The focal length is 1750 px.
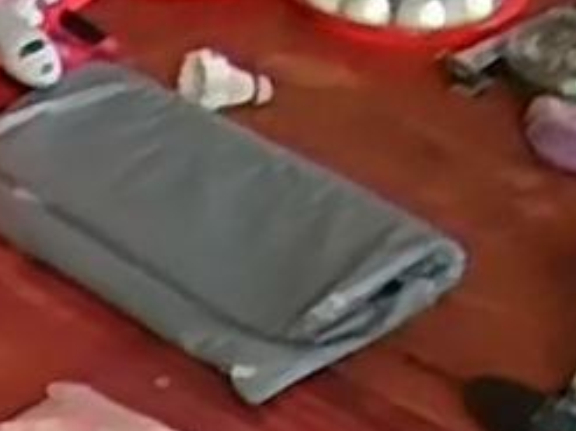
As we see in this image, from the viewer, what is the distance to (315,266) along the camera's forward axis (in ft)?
4.562

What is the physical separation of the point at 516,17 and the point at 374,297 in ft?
1.805

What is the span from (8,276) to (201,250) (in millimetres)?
166

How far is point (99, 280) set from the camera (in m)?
1.397

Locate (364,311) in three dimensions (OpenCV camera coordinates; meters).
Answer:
(0.056, 0.070, 1.286)

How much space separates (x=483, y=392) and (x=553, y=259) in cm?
20.9

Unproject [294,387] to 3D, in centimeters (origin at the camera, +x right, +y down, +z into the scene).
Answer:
(0.5, 12.7, 128.2)

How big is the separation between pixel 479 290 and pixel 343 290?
0.217 meters

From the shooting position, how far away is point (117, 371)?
4.320 feet

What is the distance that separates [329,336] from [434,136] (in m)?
0.432

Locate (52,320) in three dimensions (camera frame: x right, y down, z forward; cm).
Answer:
(-18.2, 8.1, 134.5)

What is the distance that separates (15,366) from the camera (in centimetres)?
135.3

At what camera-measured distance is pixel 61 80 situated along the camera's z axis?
154.6 cm

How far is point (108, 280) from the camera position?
1.383 metres

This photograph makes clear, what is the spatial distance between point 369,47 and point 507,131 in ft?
0.591

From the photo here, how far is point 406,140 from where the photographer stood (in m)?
1.684

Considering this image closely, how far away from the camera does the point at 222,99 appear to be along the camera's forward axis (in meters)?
1.609

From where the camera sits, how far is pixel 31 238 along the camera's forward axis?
4.737ft
